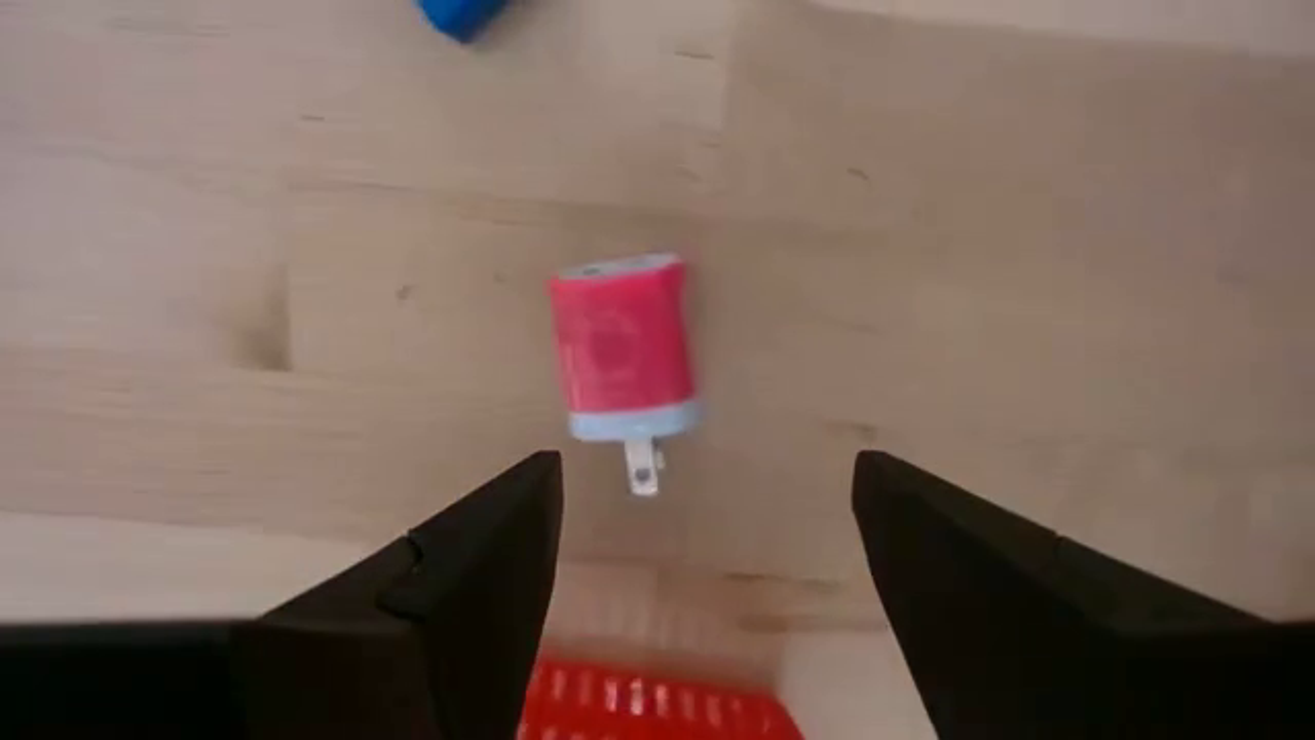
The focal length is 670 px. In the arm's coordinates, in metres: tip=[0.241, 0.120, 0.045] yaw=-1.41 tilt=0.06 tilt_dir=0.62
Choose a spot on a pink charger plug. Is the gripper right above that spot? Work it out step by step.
Pink charger plug: pixel (621, 350)
Where the gripper would land: (703, 367)
Offset right in the image ≈ -0.018 m
Offset up in the image ≈ 0.012 m
Image right, in the arm's axes = (cos(yaw), sin(yaw)) = (cos(-1.41), sin(-1.41)) = (0.160, -0.987)
Image up, in the arm's axes = (-sin(yaw), cos(yaw)) = (0.987, 0.160)
Move = offset right * image right + offset up * image up = -0.018 * (0.160, -0.987) + 0.012 * (0.987, 0.160) = (0.009, 0.020) m
Target = tip + move = (0.241, 0.120) + (0.009, 0.020) = (0.250, 0.140) m
Length of the move = sqrt(0.009^2 + 0.020^2) = 0.022 m
Lined up (within 0.02 m)? 0.022 >= 0.02, so no
